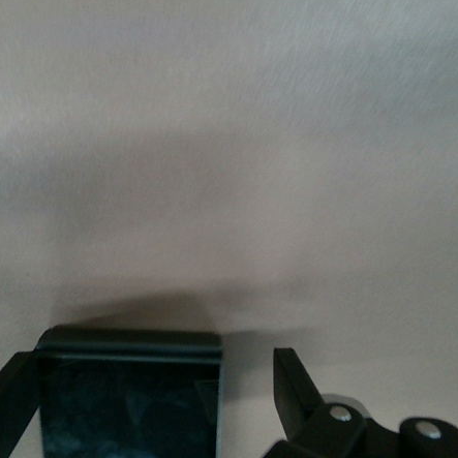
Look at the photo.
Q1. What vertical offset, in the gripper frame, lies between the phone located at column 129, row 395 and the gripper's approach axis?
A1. Nudge it 0.3 inches down.

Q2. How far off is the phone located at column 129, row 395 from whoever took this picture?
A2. 5.9 inches, roughly.

